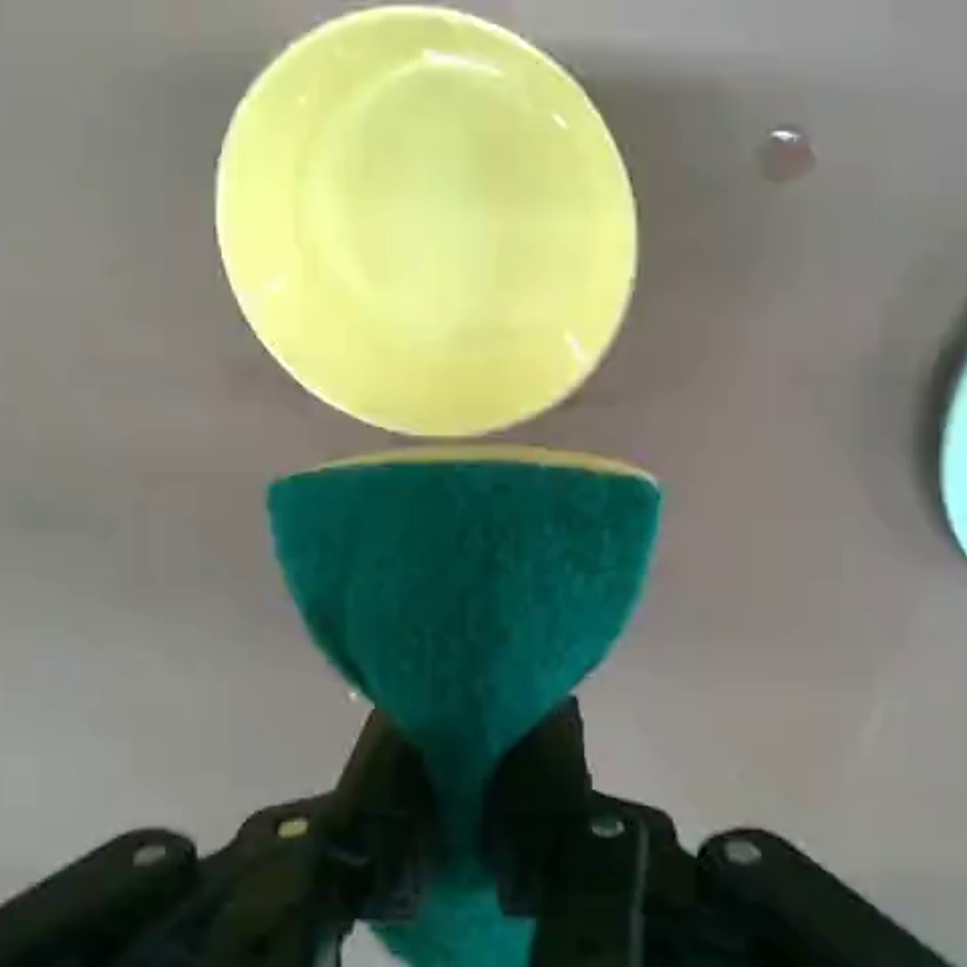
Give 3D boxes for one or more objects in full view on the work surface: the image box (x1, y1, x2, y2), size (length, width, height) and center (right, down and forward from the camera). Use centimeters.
- yellow bowl: [216, 8, 637, 437]; [11.5, 11.5, 4.4]; [-1.4, -7.8, 24.2] cm

